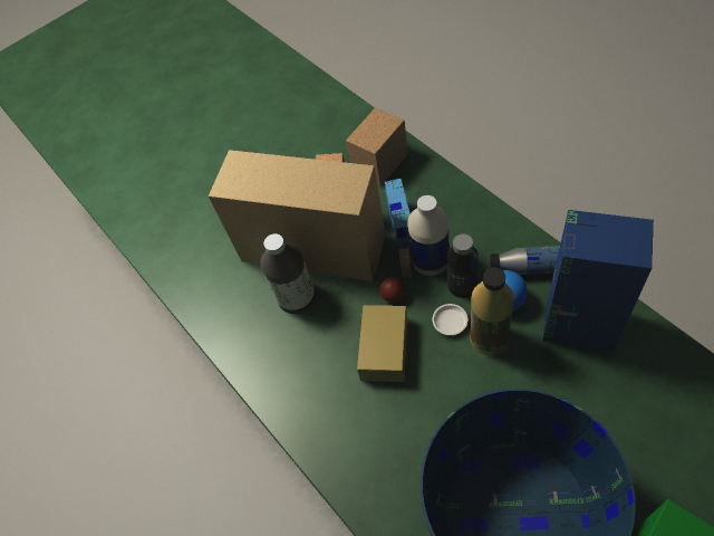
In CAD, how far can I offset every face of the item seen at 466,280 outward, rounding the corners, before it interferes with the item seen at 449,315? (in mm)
21
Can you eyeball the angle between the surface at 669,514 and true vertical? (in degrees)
89
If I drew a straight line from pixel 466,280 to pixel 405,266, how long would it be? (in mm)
109
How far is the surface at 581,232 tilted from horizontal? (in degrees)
0
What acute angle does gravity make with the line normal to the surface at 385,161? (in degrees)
90
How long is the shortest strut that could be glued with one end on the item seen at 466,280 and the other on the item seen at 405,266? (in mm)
62
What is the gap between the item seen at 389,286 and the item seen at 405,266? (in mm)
17
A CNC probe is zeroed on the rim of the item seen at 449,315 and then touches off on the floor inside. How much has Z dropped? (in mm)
9
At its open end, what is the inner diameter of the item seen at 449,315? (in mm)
52
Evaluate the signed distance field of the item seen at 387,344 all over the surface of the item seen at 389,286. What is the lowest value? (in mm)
21
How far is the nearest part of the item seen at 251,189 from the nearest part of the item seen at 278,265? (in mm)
19
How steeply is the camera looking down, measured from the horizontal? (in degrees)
57
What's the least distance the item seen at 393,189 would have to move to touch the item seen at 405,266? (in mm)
36
